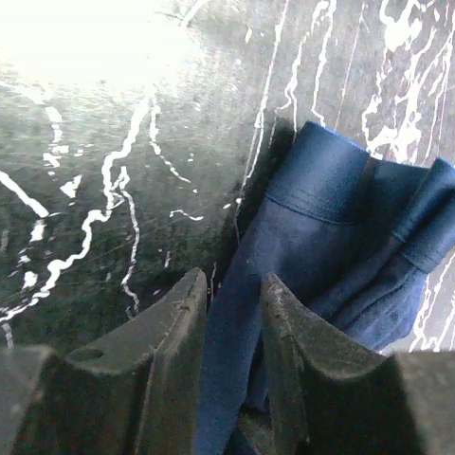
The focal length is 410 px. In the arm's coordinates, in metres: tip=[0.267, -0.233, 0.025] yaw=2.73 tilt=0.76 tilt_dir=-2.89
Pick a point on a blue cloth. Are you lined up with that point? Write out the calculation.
Blue cloth: pixel (361, 222)
Going straight down, the gripper lands at: (212, 266)
Offset right in the picture ≈ 0.061 m
Offset up in the picture ≈ 0.010 m
Picture right, in the arm's axes = (cos(yaw), sin(yaw)) = (cos(2.73), sin(2.73)) = (-0.916, 0.400)
Picture up, in the arm's axes = (-sin(yaw), cos(yaw)) = (-0.400, -0.916)
Move = offset right * picture right + offset up * picture up = 0.061 * (-0.916, 0.400) + 0.010 * (-0.400, -0.916) = (-0.060, 0.015) m
Target = tip + move = (0.267, -0.233) + (-0.060, 0.015) = (0.207, -0.218) m
Length of the move = sqrt((-0.060)^2 + 0.015^2) = 0.062 m
Lined up (within 0.02 m)? 0.062 >= 0.02, so no
